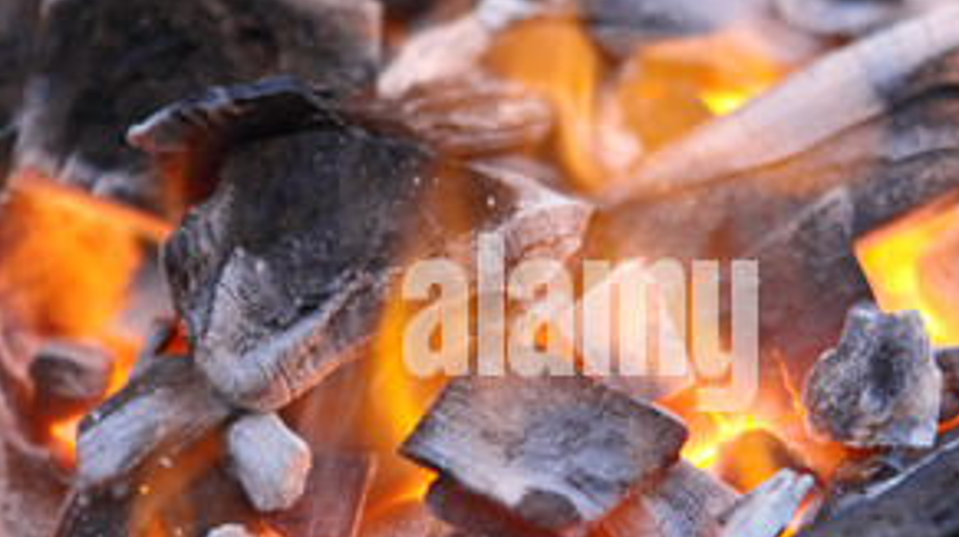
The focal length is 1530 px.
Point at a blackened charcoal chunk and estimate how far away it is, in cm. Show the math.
Location: (334, 248)
Edge pixels: (176, 308), (578, 202)
Apparent span = √((578 - 176)² + (308 - 202)²) = 416 px
True span ≈ 8.1 cm
Distance from the camera = focal length × true span / apparent span = 1530 × 8.1 / 416 = 29.8 cm
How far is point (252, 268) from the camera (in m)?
0.296
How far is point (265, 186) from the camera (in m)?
0.302
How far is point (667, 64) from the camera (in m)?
0.386
